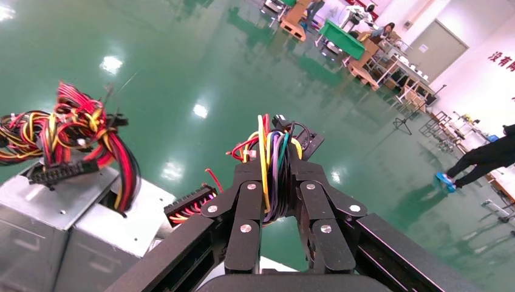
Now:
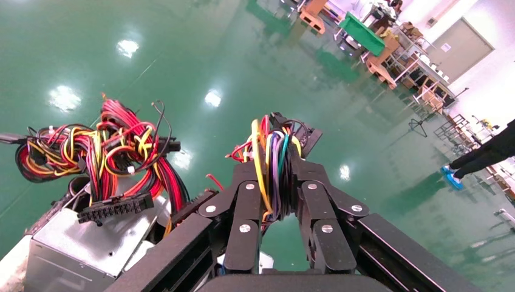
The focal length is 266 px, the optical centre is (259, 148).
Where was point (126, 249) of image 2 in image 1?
[78, 209]
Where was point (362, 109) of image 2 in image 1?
[348, 112]
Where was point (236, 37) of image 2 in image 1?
[218, 48]
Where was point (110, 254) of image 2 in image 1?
[61, 213]
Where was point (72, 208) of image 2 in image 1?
[26, 176]
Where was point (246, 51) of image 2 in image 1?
[229, 61]
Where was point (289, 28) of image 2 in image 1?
[272, 37]
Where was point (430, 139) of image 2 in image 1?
[415, 136]
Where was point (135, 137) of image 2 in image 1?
[86, 114]
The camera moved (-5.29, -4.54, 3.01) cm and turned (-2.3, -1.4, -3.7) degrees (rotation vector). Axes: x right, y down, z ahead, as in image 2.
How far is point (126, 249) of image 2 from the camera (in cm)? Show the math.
Same point in image 1: (78, 209)
Lens distortion: small
With the camera's turn undone = (78, 209) rotated by (2.3, 1.4, 3.7) degrees = (86, 186)
Shift in y = 186 - 249 = -63 px
Pixels from centre = 186 - 148 = 38 px
Depth = (focal length × move down - pixels from centre × move ahead) / shift = (266 × (-4.54) - 38 × 3.01) / (-63) = (-1207.64 - 114.38) / (-63) = -1322.02 / (-63) = 21.0 cm
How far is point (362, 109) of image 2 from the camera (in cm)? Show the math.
Same point in image 1: (348, 112)
Lens distortion: small
With the camera's turn undone = (348, 112) rotated by (2.3, 1.4, 3.7) degrees = (358, 107)
Shift in x = 358 - 362 = -4 px, too small to triangulate
Depth by eye ≈ 339.1 cm
